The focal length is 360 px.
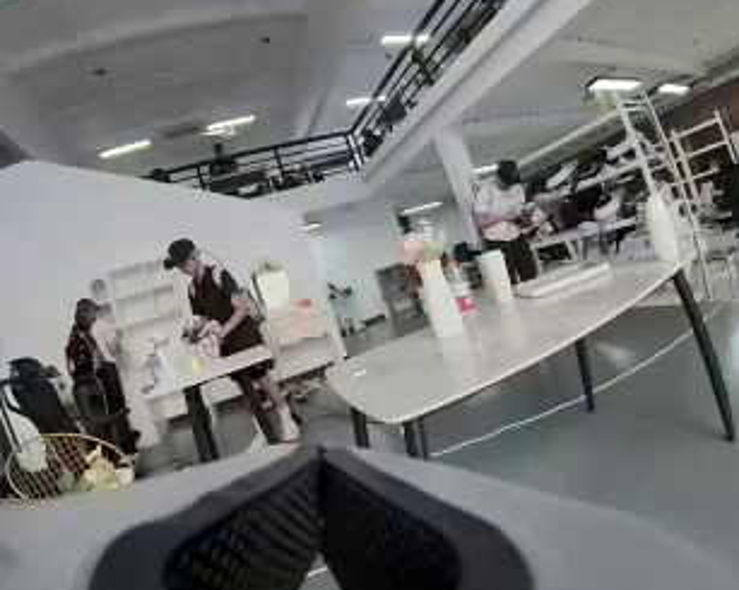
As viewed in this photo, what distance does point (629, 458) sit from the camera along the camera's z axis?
125.4 centimetres

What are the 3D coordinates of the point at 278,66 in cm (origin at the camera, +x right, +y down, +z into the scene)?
(-195.4, -516.8, 712.2)

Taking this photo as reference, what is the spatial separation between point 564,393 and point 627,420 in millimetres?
514

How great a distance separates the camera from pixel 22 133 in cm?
437.1

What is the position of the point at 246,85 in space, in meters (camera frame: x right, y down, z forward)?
(-2.753, -4.872, 7.322)

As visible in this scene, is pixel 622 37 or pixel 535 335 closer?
pixel 535 335

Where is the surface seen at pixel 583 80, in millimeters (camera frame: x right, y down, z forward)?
(3002, -2825, 4221)

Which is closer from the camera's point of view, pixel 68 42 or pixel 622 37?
pixel 622 37

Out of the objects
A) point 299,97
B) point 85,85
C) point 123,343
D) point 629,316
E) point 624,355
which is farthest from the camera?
point 299,97

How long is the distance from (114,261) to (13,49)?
4.499 metres

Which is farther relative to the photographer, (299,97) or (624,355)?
(299,97)

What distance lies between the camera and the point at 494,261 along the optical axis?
1.338 meters

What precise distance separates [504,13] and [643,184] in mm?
1919

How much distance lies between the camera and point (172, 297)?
3727 mm

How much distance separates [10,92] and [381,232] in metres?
7.664

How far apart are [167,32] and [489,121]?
18.897 feet

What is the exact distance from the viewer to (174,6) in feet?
14.665

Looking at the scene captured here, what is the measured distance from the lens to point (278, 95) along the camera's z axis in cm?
816.3

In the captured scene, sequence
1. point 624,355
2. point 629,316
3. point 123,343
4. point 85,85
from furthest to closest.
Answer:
point 85,85 → point 123,343 → point 629,316 → point 624,355

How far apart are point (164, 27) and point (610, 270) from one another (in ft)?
23.775

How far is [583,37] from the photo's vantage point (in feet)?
10.360

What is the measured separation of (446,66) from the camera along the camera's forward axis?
421.7cm

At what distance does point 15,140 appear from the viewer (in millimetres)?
4115
